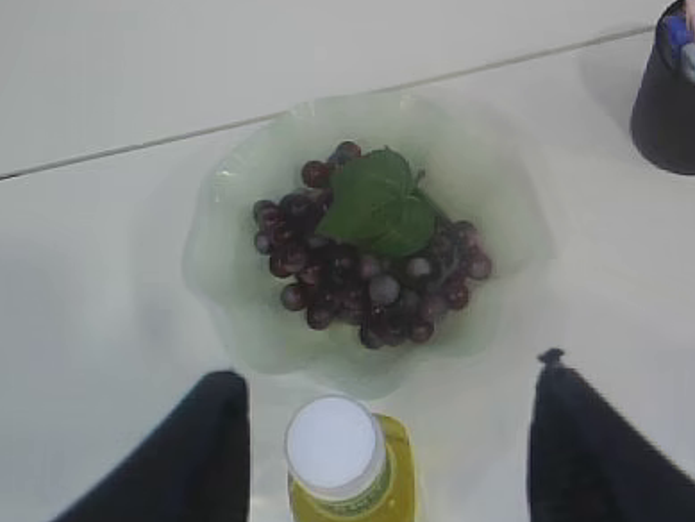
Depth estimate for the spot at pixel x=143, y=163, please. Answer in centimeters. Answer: 67.2 centimeters.
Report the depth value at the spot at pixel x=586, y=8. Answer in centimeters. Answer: 68.6 centimeters.
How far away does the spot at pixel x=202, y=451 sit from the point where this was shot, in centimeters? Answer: 9.6 centimeters.
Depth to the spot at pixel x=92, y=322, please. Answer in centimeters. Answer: 62.1 centimeters.
